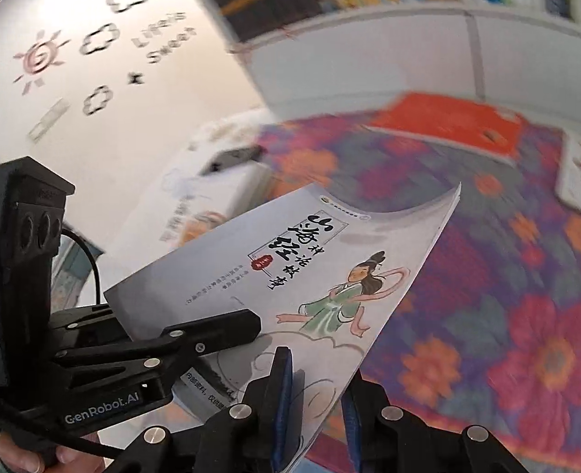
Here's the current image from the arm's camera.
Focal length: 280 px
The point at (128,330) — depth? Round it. 0.12 m, roughly.
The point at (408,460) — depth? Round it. 0.05 m, roughly.
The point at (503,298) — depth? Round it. 0.20 m, roughly.
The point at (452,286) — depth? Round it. 0.23 m, roughly.
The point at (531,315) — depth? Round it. 0.17 m, roughly.
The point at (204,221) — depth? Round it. 0.35 m, roughly.
